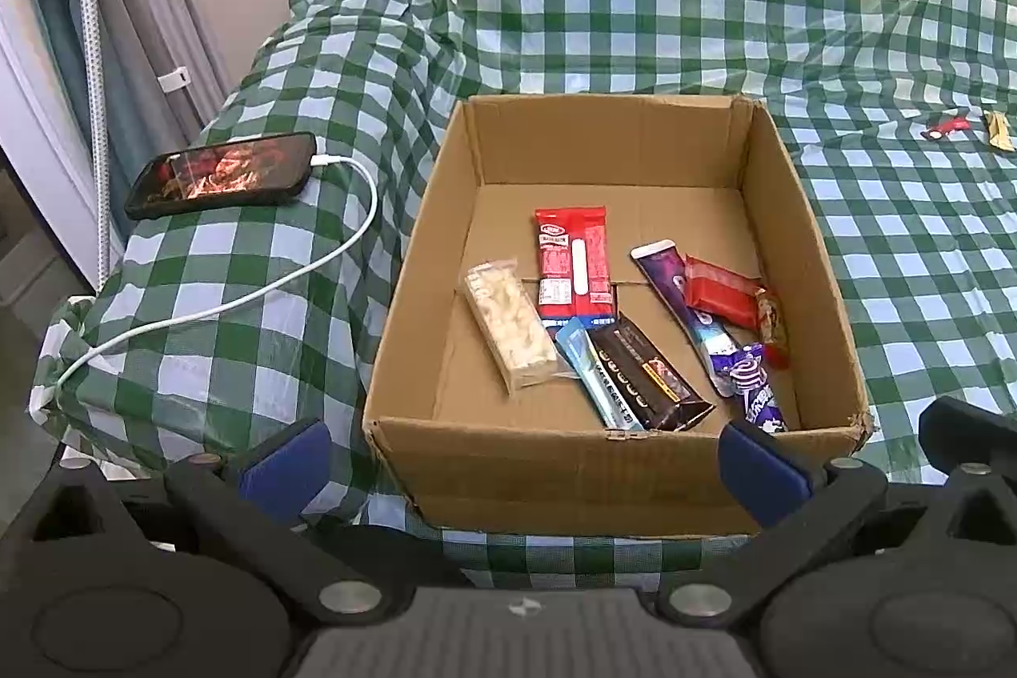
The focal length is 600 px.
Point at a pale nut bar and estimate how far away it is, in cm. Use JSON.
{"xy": [510, 326], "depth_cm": 43.0}
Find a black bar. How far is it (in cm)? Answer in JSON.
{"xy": [646, 374], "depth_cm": 40.4}
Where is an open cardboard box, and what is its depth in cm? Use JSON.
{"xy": [610, 470], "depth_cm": 30.6}
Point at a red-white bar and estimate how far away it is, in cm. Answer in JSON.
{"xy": [572, 263], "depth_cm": 48.8}
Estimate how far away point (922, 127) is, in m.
0.636
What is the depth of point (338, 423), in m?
0.373
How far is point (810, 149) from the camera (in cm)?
61.9
